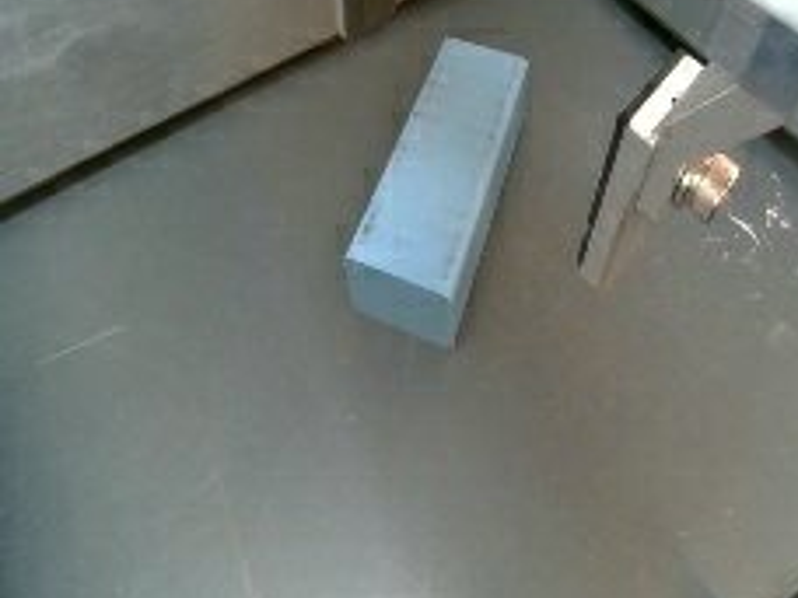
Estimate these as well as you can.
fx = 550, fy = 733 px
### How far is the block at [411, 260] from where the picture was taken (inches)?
It's about 7.4 in away.

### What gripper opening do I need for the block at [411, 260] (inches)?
Something like 1.6 in.

